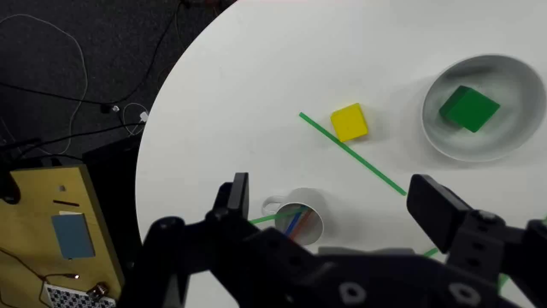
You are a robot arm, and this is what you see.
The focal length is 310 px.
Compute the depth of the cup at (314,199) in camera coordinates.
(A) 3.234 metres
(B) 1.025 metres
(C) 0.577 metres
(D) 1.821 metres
C
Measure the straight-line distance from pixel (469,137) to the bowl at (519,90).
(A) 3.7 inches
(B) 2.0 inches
A
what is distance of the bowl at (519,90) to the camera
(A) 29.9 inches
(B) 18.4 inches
B
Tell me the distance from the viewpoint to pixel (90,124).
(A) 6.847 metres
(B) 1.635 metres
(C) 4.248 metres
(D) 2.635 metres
B
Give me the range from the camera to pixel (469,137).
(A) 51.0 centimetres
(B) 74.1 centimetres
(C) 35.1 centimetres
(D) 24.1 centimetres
A
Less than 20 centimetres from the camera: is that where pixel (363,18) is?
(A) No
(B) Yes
A
